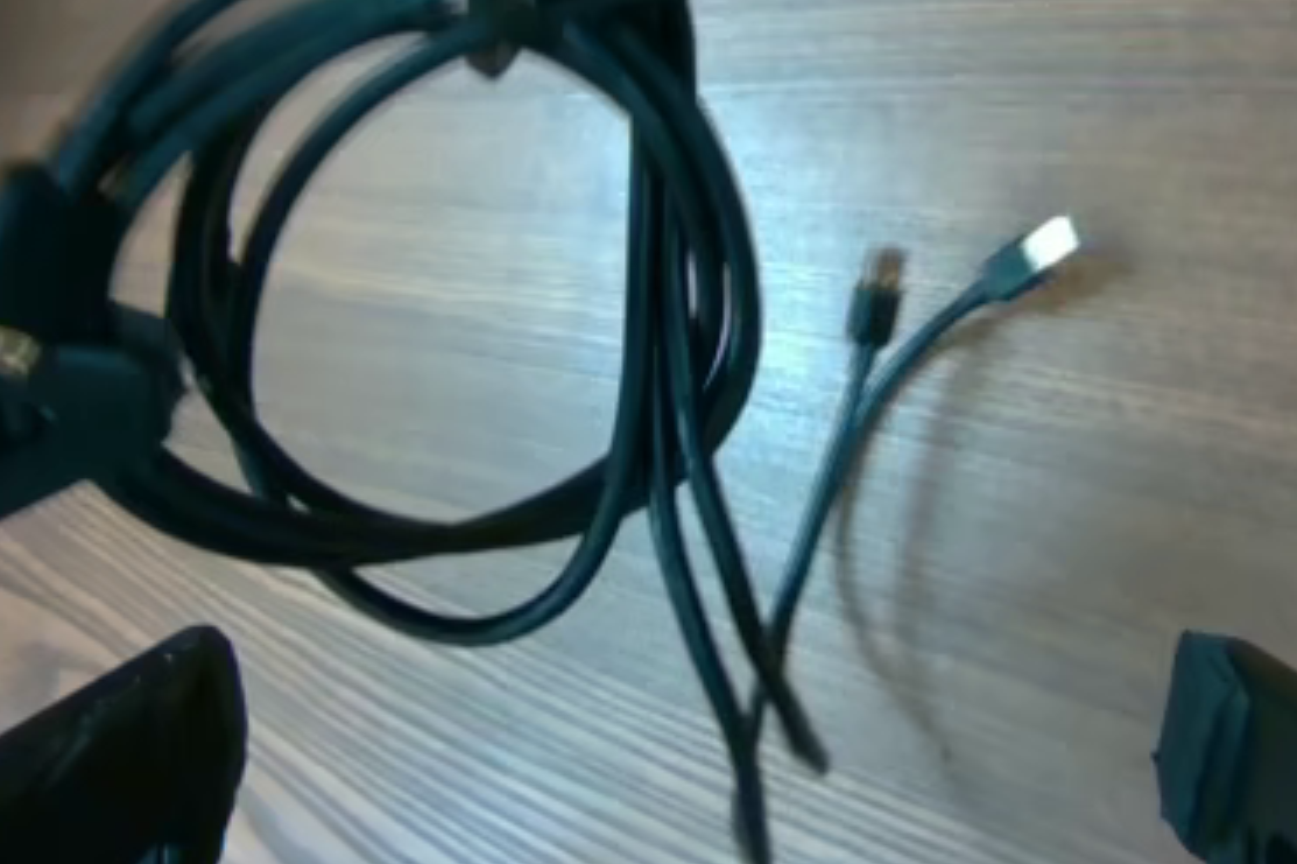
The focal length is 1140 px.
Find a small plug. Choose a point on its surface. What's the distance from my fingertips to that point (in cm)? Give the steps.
Where the fingertips would meet: pixel (716, 691), depth: about 9.5 cm
Small plug: pixel (1022, 264), depth: about 36.9 cm
Ahead = object depth - fingertip depth = 36.9 - 9.5 = 27.4 cm
Right of the fingertips: about 9.9 cm
Down from the fingertips: about -3.8 cm
Total distance = sqrt(ahead^2 + right^2 + down^2) = sqrt(27.4^2 + 9.9^2 + (-3.8)^2) = 29.4 cm
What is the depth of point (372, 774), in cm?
48.4
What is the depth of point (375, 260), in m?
0.55
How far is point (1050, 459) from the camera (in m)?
0.35
